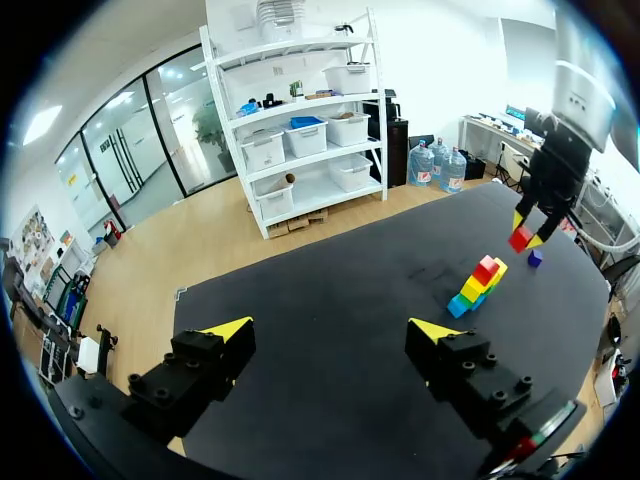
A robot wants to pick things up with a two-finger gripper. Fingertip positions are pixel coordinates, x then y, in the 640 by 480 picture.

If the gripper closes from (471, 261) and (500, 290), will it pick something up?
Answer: Yes

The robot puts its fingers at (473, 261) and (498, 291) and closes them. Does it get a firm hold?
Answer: Yes

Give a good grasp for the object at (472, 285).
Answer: [[476, 258], [500, 293]]

